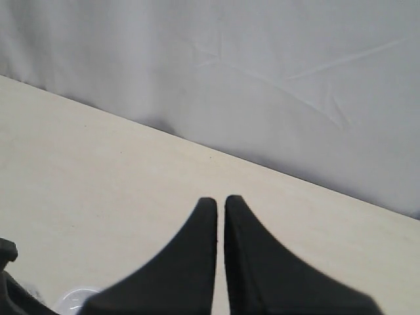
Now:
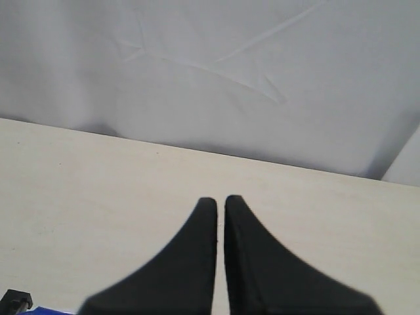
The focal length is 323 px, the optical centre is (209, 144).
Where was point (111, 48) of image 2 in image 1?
[188, 52]
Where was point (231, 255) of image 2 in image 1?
on the gripper
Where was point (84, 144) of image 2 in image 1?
[143, 137]
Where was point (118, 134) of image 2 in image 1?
[175, 133]
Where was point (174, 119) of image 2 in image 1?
[232, 128]
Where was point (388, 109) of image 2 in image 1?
out of view
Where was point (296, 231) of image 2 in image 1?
[342, 262]
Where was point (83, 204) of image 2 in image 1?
[138, 195]
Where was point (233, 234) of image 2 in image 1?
on the gripper
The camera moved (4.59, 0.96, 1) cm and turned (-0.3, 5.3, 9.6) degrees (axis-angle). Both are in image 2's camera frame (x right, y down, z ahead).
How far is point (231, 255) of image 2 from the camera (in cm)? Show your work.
Match in image 1: it moves with the camera, so can't triangulate
Depth by eye ≈ 9.3 cm
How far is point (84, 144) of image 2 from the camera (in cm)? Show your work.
Match in image 1: (143, 137)
Lens distortion: small
With the camera's turn undone = (143, 137) rotated by (0.3, -5.3, -9.6) degrees = (111, 149)
Parallax in x = 111 - 84 = 27 px
Pixels from centre = 111 - 209 = -98 px
Depth = (focal length · move right - pixels from centre · move ahead) / parallax = (323 · 4.59 - (-98) · 1) / 27 = (1482.57 - (-98)) / 27 = 1580.57 / 27 = 58.5 cm
